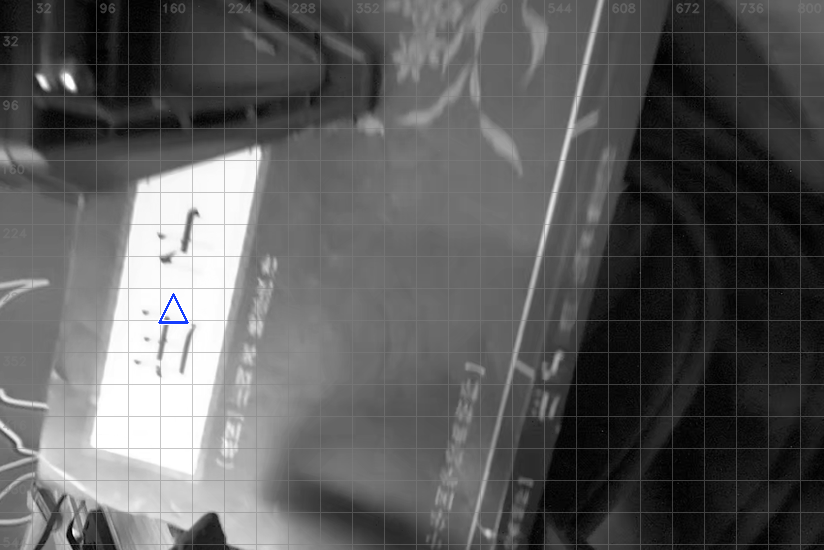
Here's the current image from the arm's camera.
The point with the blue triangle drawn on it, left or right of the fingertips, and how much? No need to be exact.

left 2 inches

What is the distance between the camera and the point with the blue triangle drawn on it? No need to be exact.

4 inches

